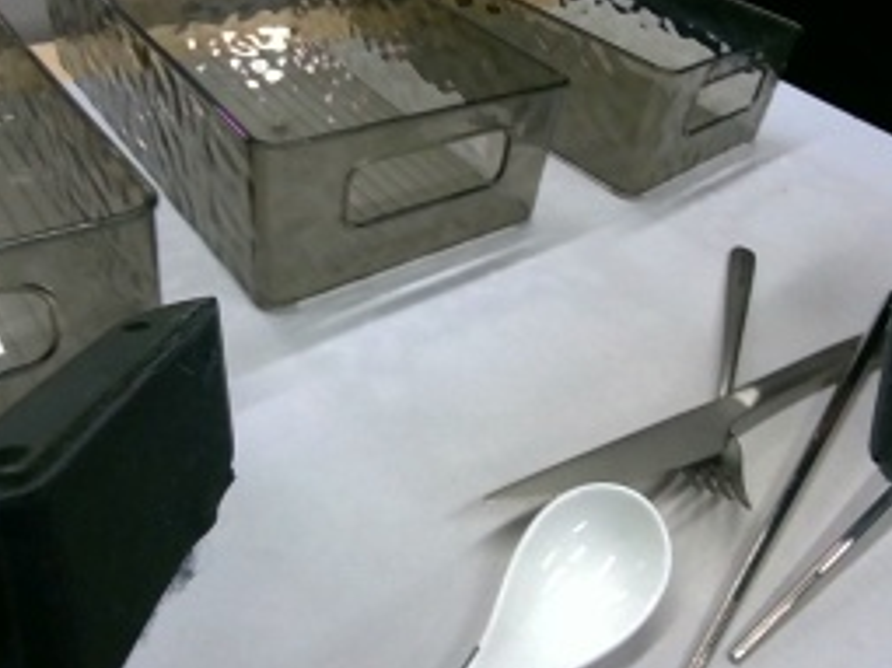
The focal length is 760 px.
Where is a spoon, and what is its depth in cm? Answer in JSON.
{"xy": [575, 582], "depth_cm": 23.3}
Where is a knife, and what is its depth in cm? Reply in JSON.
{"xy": [680, 435], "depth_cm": 28.6}
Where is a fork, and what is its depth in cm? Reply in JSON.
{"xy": [732, 365], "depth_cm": 32.3}
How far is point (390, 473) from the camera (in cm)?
25.4
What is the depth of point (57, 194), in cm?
31.8
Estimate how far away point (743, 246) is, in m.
0.405
